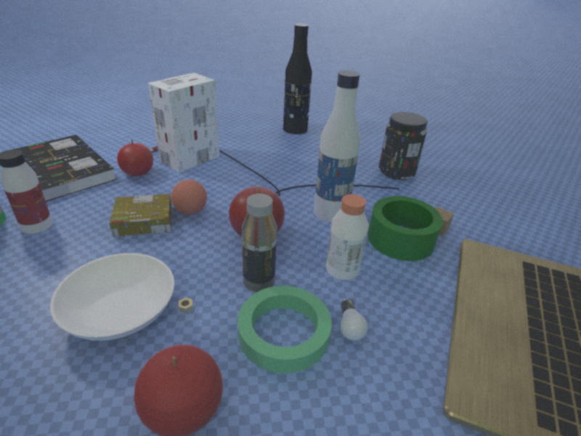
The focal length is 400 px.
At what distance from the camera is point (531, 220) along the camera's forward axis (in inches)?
27.52

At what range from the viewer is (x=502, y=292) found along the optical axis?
532 mm

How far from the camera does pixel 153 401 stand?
0.335m

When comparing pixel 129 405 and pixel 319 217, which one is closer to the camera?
pixel 129 405

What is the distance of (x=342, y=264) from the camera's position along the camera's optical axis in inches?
21.26

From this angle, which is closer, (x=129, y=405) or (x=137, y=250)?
(x=129, y=405)

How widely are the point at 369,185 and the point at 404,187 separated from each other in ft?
0.228

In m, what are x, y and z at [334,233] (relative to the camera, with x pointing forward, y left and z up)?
(0.524, -0.057, -0.020)

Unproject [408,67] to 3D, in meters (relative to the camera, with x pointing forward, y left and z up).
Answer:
(1.502, -0.438, 0.557)

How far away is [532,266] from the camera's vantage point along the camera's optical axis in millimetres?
578

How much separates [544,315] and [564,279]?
0.311ft

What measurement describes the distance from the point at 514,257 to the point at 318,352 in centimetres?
34.9

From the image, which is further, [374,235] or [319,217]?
[319,217]

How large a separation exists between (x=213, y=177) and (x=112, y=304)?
0.335 m

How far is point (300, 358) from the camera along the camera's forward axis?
42.2 centimetres

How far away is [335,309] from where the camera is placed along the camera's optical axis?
1.673ft

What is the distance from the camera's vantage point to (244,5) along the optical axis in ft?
8.427

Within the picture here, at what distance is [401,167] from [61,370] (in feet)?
2.050

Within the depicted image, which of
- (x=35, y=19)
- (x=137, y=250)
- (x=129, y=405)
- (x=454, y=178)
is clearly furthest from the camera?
(x=35, y=19)

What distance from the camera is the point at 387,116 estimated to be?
107.6 cm

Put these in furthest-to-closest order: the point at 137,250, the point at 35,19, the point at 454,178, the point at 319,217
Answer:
the point at 35,19 → the point at 454,178 → the point at 319,217 → the point at 137,250

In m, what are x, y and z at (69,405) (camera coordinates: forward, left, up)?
(0.392, 0.214, -0.181)

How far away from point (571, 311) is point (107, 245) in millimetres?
630
